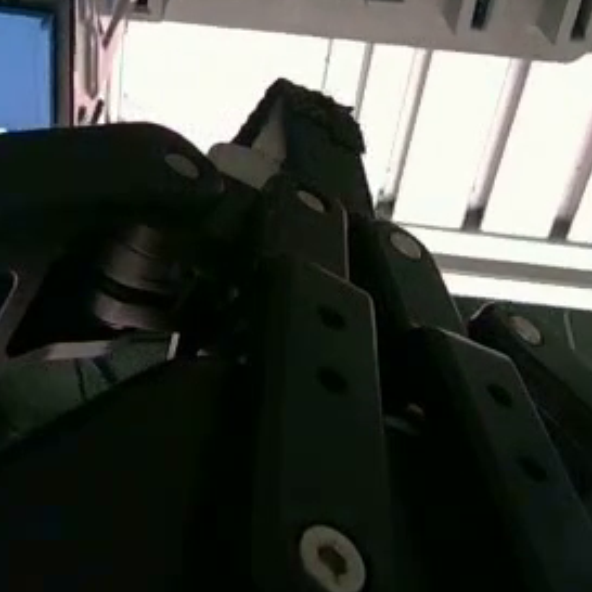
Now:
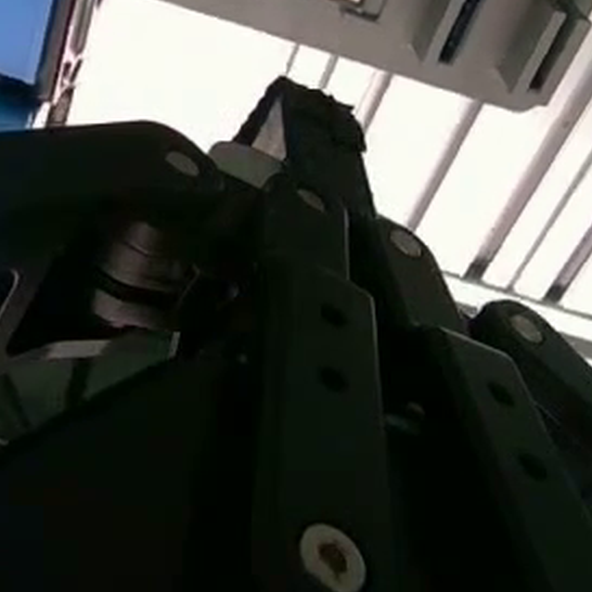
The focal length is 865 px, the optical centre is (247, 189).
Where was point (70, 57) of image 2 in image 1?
[84, 101]
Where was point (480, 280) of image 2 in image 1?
[565, 239]
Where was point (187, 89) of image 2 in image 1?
[226, 103]
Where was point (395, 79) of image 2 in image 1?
[435, 53]
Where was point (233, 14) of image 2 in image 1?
[259, 22]
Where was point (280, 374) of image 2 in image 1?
on the gripper
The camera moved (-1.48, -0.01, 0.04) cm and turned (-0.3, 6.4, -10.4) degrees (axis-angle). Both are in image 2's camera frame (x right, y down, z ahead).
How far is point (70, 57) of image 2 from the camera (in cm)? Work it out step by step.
In image 1: (84, 101)
Lens distortion: small
Without the rotation = (84, 101) rotated by (0.3, -6.4, 10.4) degrees = (2, 56)
Shift in x = 2 - 70 = -68 px
Pixels from centre = 2 - 247 = -245 px
Depth = (focal length * move right - pixels from centre * move ahead) / shift = (865 * (-1.48) - (-245) * 0.04) / (-68) = (-1280.2 - (-9.8)) / (-68) = -1270.4 / (-68) = 18.7 cm
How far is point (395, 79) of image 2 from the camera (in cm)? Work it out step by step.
In image 1: (435, 53)
Lens distortion: small
Without the rotation = (435, 53) rotated by (0.3, -6.4, 10.4) degrees = (358, 78)
Shift in x = 358 - 395 = -37 px
Pixels from centre = 358 - 247 = 111 px
Depth = (focal length * move right - pixels from centre * move ahead) / shift = (865 * (-1.48) - 111 * 0.04) / (-37) = (-1280.2 - 4.44) / (-37) = -1284.64 / (-37) = 34.7 cm
